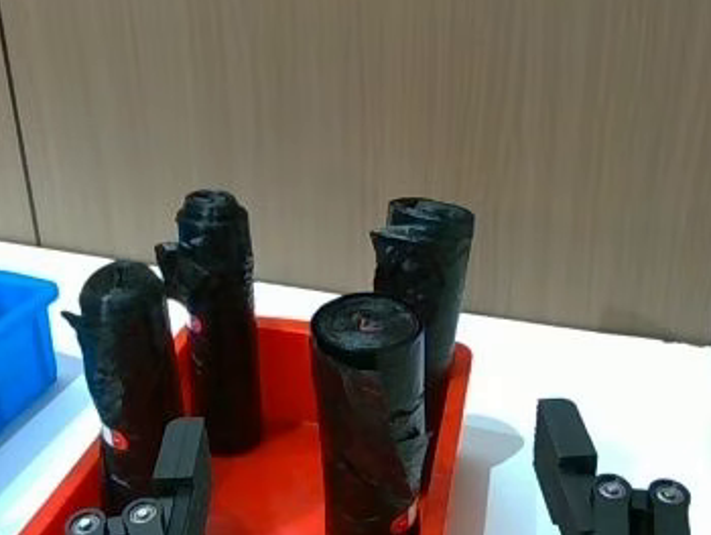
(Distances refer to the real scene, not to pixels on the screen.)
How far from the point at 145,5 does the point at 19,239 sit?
28.4 centimetres

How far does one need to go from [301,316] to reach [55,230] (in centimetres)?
26.7

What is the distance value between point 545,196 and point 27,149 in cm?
46.2

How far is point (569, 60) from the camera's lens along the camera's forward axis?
0.542 meters

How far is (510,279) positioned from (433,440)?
8.38 inches

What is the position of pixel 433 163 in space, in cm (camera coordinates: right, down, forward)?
(6.0, -8.0, 60.8)

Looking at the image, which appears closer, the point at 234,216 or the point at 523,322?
the point at 234,216

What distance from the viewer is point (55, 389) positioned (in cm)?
56.3

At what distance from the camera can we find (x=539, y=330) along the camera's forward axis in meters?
0.632

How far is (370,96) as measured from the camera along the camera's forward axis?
59.8cm

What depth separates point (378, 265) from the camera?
42.9 centimetres

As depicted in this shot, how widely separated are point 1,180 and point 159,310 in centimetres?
47.1

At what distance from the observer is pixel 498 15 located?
542 millimetres

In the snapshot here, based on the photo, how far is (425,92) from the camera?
1.916 feet

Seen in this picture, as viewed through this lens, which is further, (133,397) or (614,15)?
(614,15)

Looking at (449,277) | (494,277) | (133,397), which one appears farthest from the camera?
(494,277)

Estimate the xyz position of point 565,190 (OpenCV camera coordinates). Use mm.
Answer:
(154, -57, 586)

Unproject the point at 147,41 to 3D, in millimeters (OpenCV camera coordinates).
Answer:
(-170, -184, 635)

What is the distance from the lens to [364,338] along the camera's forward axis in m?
0.318

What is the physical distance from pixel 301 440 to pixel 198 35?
32.3 cm

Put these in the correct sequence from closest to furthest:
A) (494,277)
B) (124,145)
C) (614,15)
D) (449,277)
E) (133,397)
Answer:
(133,397)
(449,277)
(614,15)
(494,277)
(124,145)

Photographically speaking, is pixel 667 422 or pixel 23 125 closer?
pixel 667 422

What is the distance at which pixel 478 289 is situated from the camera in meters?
0.646
